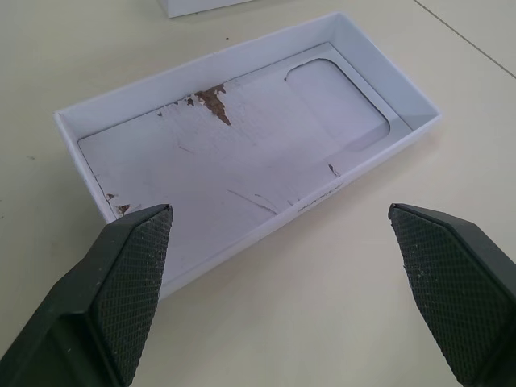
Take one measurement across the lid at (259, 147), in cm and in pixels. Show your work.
Actual size ≈ 12.1 cm
Edges: (204, 56), (301, 214)
Apparent size = √((301 - 204)² + (214 - 56)²) = 185 px
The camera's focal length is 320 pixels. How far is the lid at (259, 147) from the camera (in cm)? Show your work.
Depth = focal length · actual size / apparent size = 320 · 12.1 / 185 = 20.9 cm
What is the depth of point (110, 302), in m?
0.061
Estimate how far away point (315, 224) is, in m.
0.193
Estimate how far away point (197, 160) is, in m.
0.203
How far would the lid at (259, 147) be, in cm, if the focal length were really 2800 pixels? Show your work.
Depth = focal length · actual size / apparent size = 2800 · 12.1 / 185 = 183.1 cm
